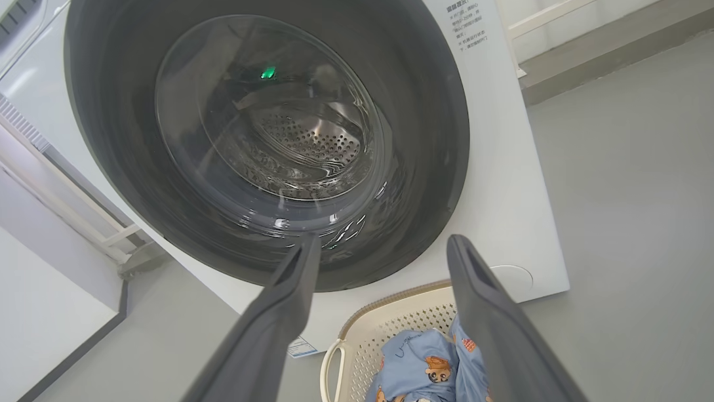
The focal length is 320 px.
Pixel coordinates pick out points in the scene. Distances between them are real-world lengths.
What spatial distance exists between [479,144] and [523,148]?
55 mm

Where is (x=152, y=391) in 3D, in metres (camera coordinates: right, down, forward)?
(-0.610, 0.566, 0.946)

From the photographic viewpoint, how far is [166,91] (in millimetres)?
418

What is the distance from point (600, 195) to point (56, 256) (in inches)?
76.27

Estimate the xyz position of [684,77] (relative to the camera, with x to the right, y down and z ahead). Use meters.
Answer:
(0.889, -0.338, 0.813)

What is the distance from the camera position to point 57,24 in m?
0.38

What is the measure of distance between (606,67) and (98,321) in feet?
7.26

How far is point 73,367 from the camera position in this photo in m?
1.37

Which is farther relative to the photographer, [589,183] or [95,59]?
[589,183]

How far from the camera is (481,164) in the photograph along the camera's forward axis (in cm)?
41.2

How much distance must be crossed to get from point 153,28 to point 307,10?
17.1cm

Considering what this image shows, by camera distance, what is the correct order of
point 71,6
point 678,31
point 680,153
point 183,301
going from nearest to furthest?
point 71,6 < point 680,153 < point 678,31 < point 183,301

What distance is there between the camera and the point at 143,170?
0.46m

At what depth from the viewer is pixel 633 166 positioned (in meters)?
0.68

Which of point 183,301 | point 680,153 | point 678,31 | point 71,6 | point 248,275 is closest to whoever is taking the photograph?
point 71,6

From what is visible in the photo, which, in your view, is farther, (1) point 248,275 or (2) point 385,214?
(1) point 248,275

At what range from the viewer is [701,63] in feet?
2.69

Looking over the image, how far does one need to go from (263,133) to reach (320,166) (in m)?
0.09

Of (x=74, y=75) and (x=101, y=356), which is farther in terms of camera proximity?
(x=101, y=356)

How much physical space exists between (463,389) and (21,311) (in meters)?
1.67

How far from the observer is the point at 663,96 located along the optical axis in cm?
79.8

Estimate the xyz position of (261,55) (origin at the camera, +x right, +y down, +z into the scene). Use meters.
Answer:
(-0.110, -0.169, 0.388)

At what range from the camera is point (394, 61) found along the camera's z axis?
0.33m
